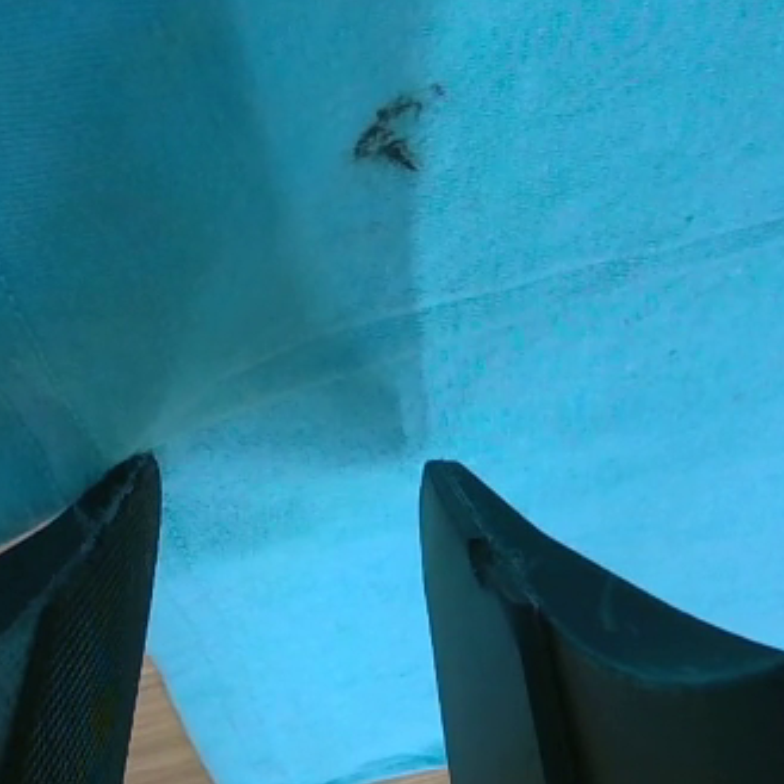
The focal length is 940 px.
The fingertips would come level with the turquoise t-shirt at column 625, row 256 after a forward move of 17 millimetres.
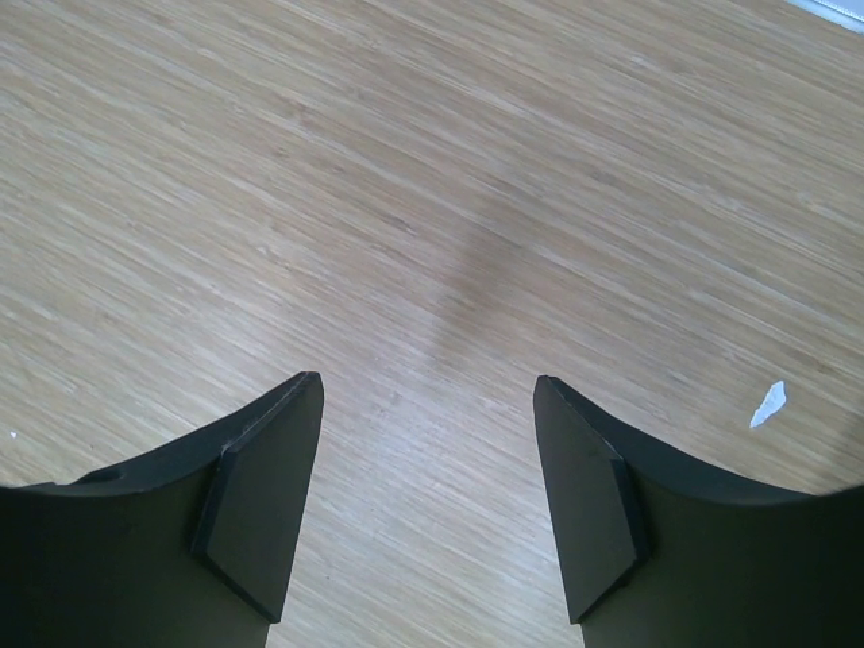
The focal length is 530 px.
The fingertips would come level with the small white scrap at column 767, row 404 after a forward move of 67 millimetres.
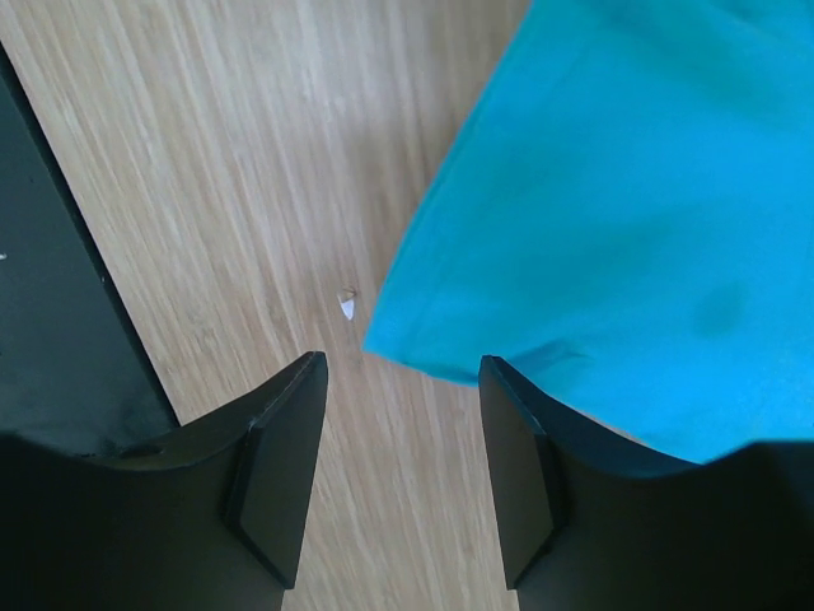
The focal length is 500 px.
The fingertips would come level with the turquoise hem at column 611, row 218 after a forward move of 57 millimetres.
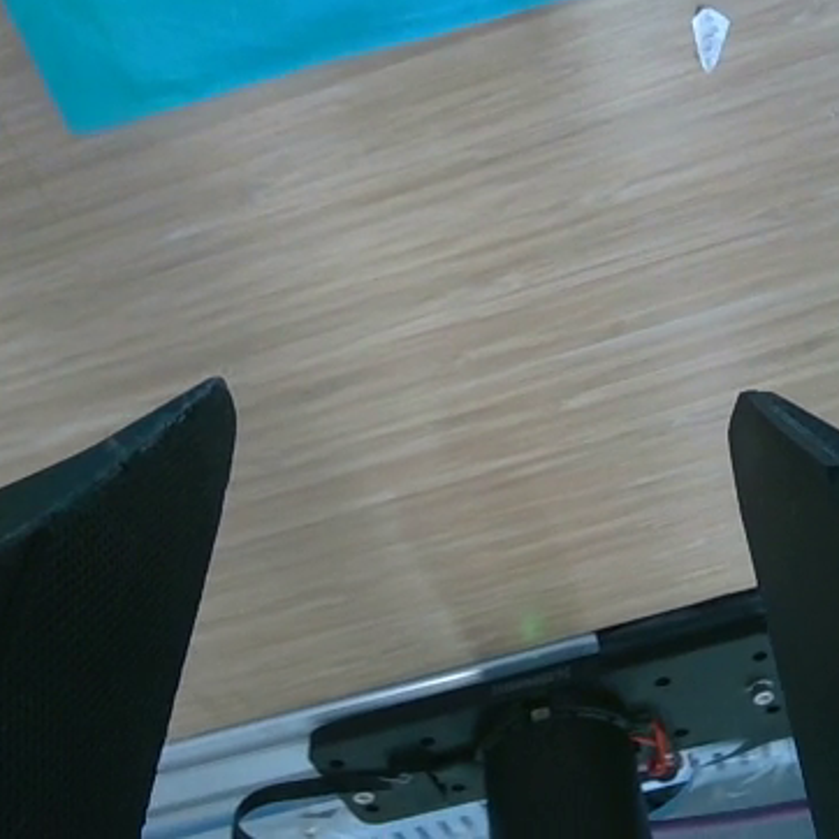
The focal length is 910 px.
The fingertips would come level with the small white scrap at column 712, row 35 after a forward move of 113 millimetres.
